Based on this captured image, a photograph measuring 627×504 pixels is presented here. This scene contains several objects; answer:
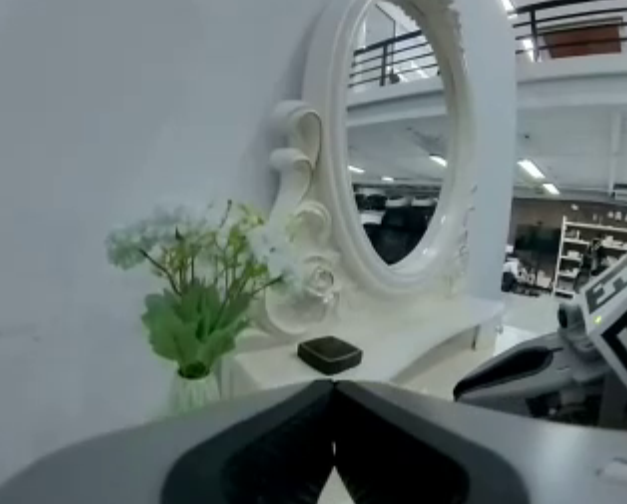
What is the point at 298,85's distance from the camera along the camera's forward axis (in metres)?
0.432

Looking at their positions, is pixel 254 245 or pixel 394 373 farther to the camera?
pixel 394 373

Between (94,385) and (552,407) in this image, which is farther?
(94,385)

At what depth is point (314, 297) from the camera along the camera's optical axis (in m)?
0.427

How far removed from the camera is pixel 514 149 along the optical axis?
1154mm

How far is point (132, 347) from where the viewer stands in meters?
0.345

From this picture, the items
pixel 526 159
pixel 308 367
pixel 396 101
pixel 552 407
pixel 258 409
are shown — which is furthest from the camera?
pixel 526 159

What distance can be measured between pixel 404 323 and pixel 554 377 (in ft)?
1.314

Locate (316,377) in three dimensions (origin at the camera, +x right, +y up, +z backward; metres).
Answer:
(0.003, -0.152, -0.354)

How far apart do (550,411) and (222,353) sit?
0.916 ft

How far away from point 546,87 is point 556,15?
1195 mm

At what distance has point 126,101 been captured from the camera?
29.9 cm

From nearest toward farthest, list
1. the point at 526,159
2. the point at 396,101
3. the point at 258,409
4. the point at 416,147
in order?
1. the point at 258,409
2. the point at 396,101
3. the point at 416,147
4. the point at 526,159

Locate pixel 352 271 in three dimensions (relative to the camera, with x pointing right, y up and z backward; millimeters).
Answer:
(64, -32, -494)

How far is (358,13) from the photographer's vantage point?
398 millimetres

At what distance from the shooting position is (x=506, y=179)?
43.14 inches

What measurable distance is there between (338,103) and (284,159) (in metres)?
0.117

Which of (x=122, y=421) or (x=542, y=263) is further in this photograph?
(x=542, y=263)

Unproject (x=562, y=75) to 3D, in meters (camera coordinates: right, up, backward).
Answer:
(2.653, 1.892, -2.325)

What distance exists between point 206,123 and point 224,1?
0.182 metres

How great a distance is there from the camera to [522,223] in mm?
5316

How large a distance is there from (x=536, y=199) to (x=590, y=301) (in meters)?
6.709

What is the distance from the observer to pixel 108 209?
31.0 centimetres
